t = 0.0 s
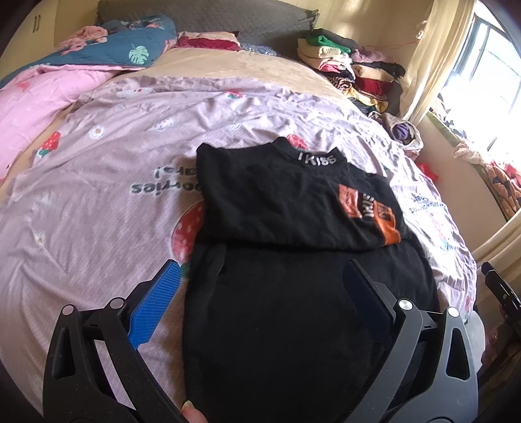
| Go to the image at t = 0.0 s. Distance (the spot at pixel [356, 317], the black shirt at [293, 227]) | 5.5 inches. |
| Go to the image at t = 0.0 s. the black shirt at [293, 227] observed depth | 9.4 inches. |
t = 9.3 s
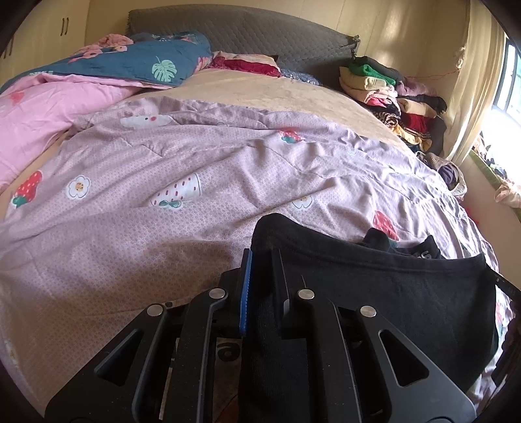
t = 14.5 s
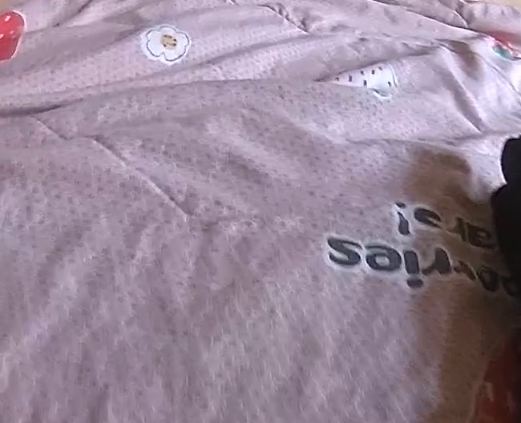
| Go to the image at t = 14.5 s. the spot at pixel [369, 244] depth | 9.0 inches. |
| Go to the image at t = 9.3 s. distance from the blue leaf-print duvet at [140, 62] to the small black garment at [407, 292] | 33.3 inches. |
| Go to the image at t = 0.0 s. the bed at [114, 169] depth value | 9.6 inches. |
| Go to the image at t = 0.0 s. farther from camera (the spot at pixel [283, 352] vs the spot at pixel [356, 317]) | The spot at pixel [356, 317]. |
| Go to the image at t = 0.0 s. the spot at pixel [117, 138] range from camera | 10.8 inches. |
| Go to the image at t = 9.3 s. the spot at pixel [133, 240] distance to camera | 6.2 inches. |
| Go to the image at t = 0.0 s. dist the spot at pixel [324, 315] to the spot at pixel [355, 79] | 72.7 inches. |
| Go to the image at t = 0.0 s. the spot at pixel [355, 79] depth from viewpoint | 52.5 inches. |
